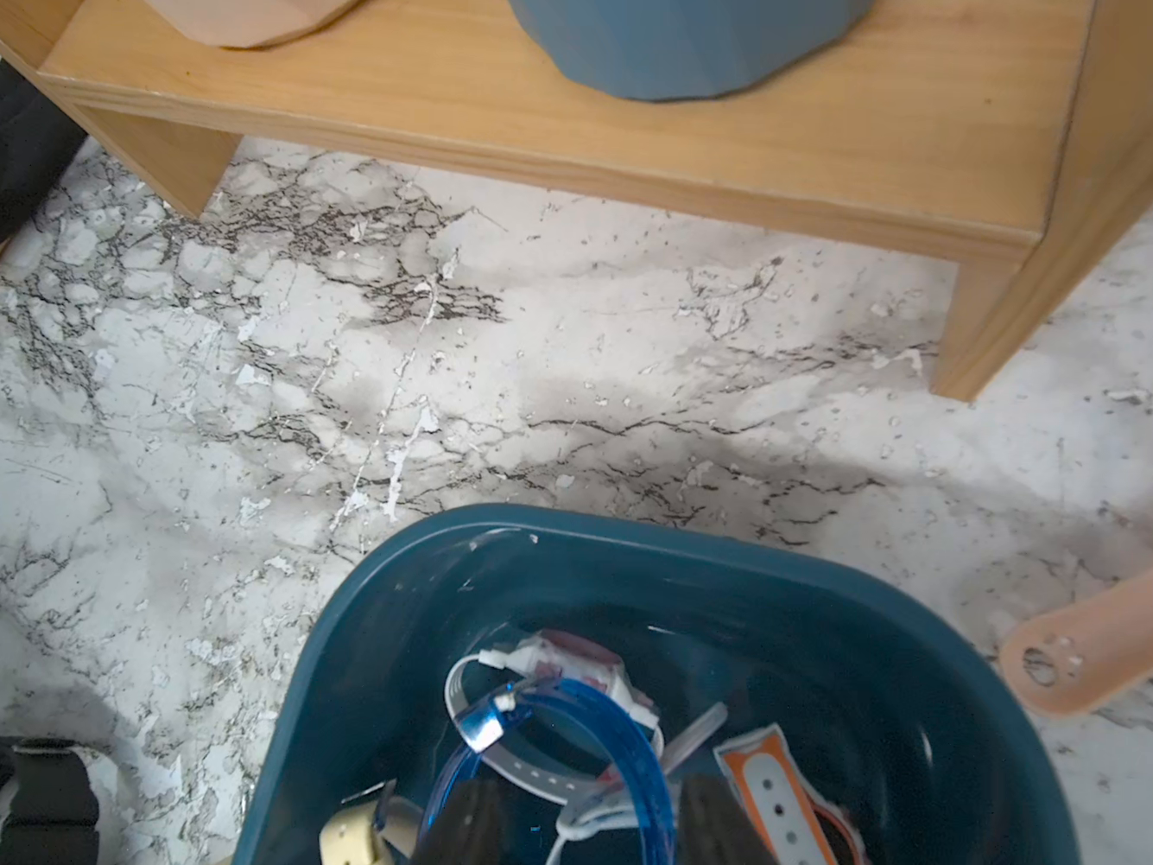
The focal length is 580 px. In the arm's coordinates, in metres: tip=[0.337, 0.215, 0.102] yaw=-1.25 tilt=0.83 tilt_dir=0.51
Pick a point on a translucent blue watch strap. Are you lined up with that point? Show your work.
Translucent blue watch strap: pixel (621, 734)
Spot straight below the gripper: (617, 780)
Error right in the picture ≈ 0.001 m
Error up in the picture ≈ 0.010 m
Picture right, in the arm's axes = (cos(yaw), sin(yaw)) = (cos(-1.25), sin(-1.25)) = (0.315, -0.949)
Picture up, in the arm's axes = (-sin(yaw), cos(yaw)) = (0.949, 0.315)
Move = error right × picture right + error up × picture up = 0.001 × (0.315, -0.949) + 0.010 × (0.949, 0.315) = (0.010, 0.002) m
Target = tip + move = (0.337, 0.215) + (0.010, 0.002) = (0.347, 0.217) m
Length of the move = √(0.010² + 0.002²) = 0.010 m
Lined up (within 0.02 m)? 0.010 < 0.02, so yes
